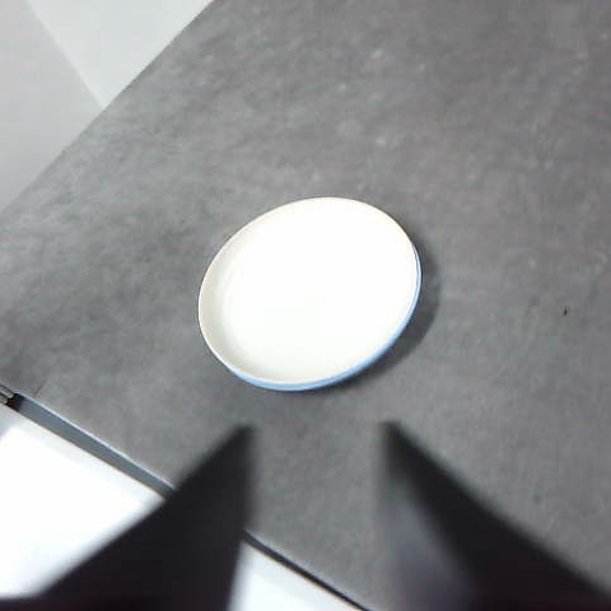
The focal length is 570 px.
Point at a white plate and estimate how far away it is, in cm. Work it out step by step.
Position in the image: (308, 293)
Edges: (216, 356), (404, 230)
Apparent size = √((404 − 216)² + (356 − 230)²) = 226 px
True size ≈ 20.1 cm
Distance = focal length × true size / apparent size = 570 × 20.1 / 226 = 50.7 cm
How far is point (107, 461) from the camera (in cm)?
51.2
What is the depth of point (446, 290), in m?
0.494
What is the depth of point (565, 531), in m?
0.359
